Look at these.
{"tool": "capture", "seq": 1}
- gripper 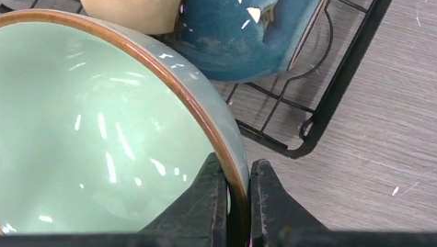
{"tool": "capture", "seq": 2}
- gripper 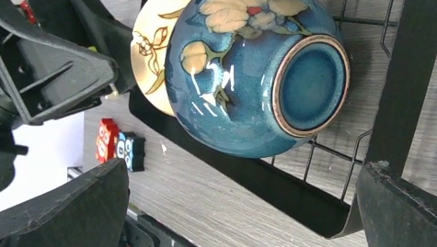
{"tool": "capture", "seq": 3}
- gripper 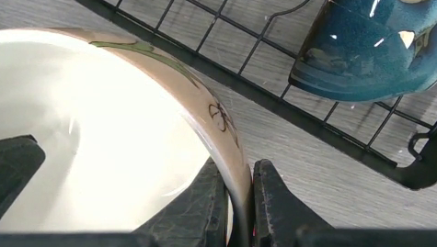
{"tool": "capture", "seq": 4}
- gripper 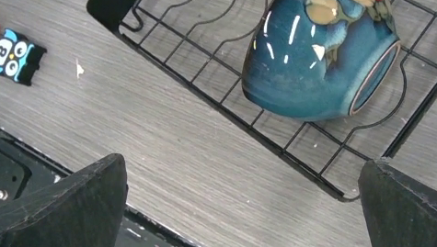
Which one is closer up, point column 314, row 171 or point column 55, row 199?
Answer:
Point column 55, row 199
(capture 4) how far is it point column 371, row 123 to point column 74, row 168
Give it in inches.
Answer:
11.9 inches
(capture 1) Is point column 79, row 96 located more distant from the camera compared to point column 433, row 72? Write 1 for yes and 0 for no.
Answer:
0
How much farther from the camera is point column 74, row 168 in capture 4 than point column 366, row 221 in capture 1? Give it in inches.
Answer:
3.8 inches
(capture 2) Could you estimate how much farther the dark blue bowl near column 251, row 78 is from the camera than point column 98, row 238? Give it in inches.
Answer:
3.6 inches
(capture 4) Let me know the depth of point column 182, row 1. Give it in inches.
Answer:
16.2 inches
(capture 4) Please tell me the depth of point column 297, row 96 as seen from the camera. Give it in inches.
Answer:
9.7 inches
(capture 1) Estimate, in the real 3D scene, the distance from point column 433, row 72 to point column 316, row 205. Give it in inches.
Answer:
5.9 inches
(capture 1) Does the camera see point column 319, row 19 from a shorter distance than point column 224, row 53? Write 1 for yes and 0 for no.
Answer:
0
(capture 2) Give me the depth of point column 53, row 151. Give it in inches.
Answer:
33.0 inches
